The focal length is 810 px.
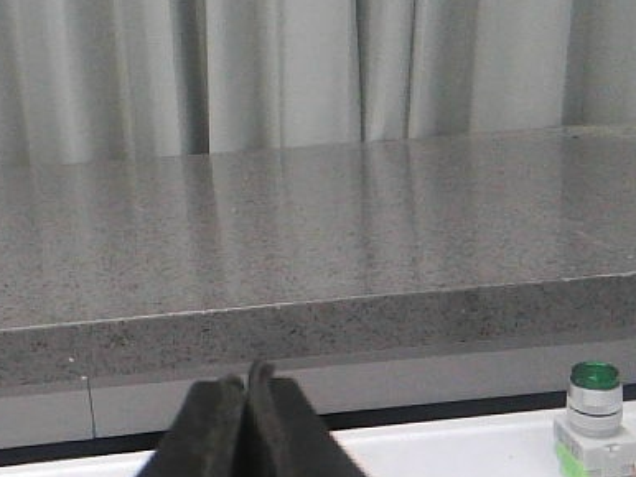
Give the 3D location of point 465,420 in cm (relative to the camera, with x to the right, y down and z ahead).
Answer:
(10.0, 12.4, 56.3)

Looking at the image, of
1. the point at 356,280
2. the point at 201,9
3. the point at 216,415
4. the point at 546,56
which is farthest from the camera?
the point at 546,56

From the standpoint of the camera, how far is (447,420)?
56.9 centimetres

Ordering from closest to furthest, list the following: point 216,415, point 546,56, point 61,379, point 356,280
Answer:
1. point 216,415
2. point 61,379
3. point 356,280
4. point 546,56

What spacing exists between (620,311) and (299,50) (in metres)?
0.66

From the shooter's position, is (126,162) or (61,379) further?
(126,162)

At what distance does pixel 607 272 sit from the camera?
550 mm

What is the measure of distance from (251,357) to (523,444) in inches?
7.14

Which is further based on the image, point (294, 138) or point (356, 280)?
point (294, 138)

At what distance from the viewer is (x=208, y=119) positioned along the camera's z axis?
1.10m

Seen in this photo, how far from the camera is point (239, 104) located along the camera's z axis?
1.11 m

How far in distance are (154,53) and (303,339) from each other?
2.146 ft

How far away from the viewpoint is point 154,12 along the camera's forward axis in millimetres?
1045

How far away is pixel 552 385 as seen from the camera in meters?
0.58

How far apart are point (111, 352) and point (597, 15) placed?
37.97 inches

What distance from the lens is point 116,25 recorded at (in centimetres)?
106.5

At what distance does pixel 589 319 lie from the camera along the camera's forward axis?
0.55 metres

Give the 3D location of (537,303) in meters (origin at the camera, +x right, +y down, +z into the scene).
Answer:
(0.142, 0.042, 0.542)

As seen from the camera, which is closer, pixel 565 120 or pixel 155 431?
pixel 155 431

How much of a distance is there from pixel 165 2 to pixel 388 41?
0.989 feet

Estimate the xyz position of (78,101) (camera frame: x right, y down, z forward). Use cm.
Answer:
(-31.9, -18.3, 105.4)

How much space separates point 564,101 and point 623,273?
71.1 centimetres

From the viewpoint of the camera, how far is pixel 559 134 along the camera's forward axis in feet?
3.59
